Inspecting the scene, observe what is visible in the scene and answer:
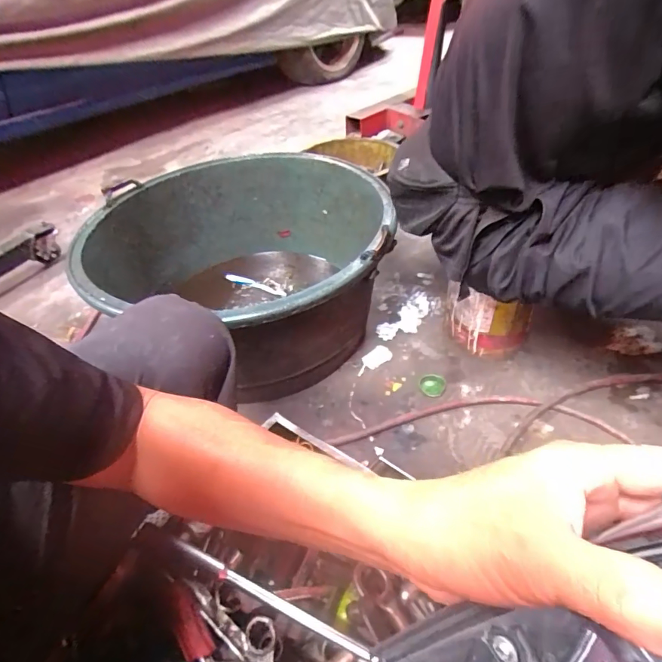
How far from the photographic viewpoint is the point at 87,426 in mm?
286

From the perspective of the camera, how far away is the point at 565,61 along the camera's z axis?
0.389 m

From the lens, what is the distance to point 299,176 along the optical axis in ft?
3.210

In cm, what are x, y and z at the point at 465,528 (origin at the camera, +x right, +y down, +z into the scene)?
(5.7, 8.4, 18.3)

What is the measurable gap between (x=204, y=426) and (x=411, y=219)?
1.607 feet

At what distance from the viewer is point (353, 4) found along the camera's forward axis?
216.9 cm

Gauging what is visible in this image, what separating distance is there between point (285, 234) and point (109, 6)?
4.099ft

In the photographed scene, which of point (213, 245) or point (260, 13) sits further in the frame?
point (260, 13)

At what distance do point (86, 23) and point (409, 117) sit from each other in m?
1.194

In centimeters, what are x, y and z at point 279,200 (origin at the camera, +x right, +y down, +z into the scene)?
(-12.4, -31.3, 103.5)

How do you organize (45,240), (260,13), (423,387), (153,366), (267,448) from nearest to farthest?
1. (267,448)
2. (153,366)
3. (423,387)
4. (45,240)
5. (260,13)

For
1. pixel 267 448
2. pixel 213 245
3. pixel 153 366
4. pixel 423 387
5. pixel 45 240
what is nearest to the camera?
pixel 267 448

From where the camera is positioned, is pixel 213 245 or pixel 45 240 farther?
pixel 45 240

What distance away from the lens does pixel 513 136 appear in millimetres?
472

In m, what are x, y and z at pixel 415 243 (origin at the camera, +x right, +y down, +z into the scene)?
(0.220, -0.228, 1.122)

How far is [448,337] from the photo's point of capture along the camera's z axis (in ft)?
2.803

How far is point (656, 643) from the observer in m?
0.131

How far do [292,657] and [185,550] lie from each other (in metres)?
0.175

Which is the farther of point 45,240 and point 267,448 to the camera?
point 45,240

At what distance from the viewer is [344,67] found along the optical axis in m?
2.199

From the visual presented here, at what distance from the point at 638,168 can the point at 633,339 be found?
17.34 inches

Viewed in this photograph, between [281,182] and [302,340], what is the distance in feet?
1.565

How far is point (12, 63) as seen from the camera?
1.443m
